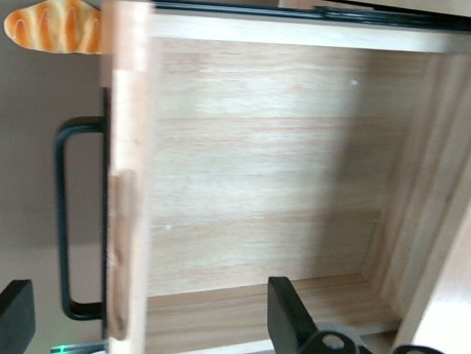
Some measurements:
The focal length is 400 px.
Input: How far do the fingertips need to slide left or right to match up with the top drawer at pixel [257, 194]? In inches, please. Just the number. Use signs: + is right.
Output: +3
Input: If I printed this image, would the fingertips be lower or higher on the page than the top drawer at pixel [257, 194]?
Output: lower
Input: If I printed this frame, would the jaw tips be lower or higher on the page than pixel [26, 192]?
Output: lower
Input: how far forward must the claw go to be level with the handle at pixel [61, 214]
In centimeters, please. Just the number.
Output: 11
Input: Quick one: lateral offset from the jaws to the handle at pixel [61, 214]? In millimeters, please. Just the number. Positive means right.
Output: -68
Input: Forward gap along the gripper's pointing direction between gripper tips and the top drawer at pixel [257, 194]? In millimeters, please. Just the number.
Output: 204
